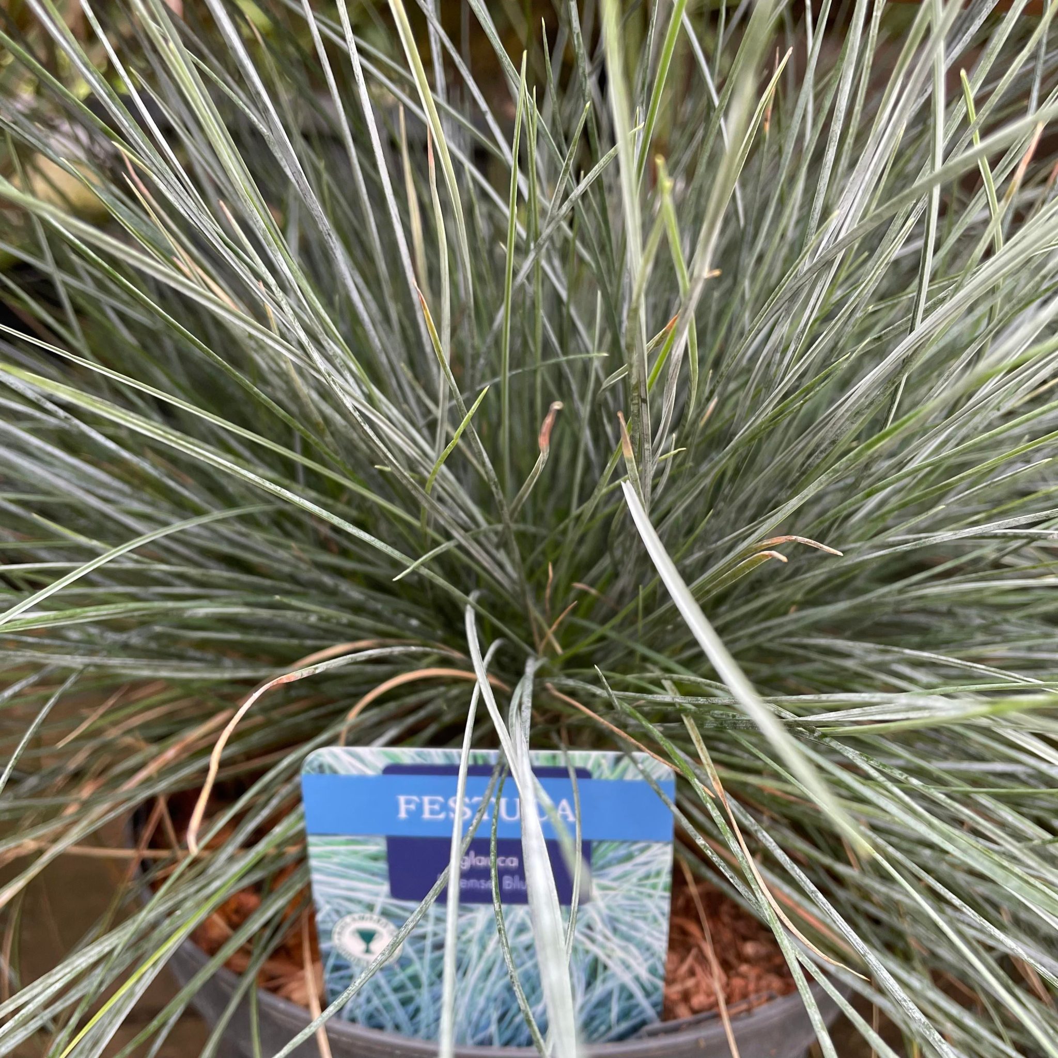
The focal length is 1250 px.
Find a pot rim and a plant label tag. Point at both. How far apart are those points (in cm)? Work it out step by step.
Pot rim: pixel (428, 1049), depth ≈ 27.8 cm
Plant label tag: pixel (413, 849), depth ≈ 28.0 cm
Difference across the image ≈ 4.4 cm
Depth difference = 28.0 − 27.8 = 0.2 cm
Total distance = √(difference across the image² + depth difference²) = √(4.4² + 0.2²) = 4.4 cm
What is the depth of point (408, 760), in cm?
27.4
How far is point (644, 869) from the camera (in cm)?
27.6
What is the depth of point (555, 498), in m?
0.346
